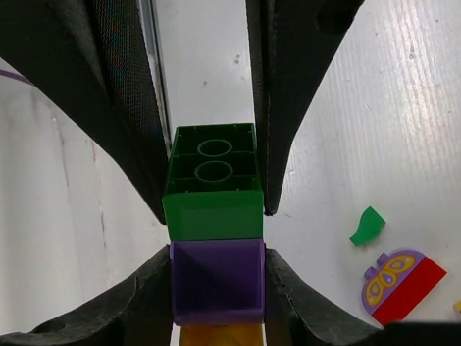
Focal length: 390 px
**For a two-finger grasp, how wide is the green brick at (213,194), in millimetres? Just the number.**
30

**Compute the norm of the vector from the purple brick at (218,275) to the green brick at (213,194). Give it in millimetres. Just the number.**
30

